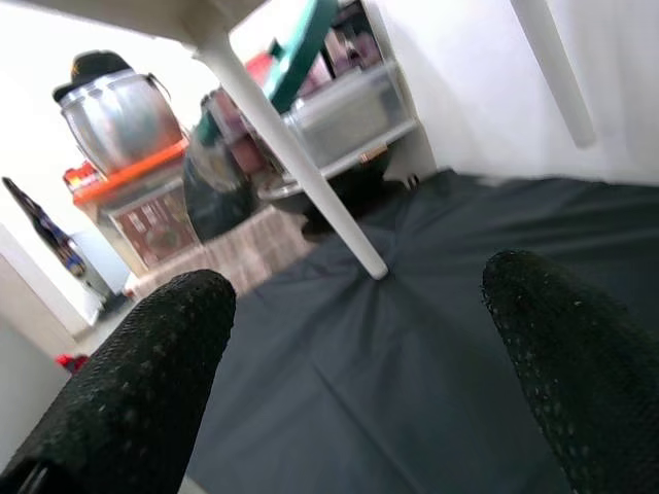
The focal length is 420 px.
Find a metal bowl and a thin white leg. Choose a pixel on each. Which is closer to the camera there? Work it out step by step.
Metal bowl: at (119, 118), depth: about 99.5 cm
Thin white leg: at (216, 54), depth: about 40.0 cm
Compare the depths: 40.0 < 99.5
Closer: thin white leg
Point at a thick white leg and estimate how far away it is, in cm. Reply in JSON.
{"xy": [554, 69], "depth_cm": 53.4}
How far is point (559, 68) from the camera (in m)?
0.533
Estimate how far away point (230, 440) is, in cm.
40.8
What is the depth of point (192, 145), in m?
1.112
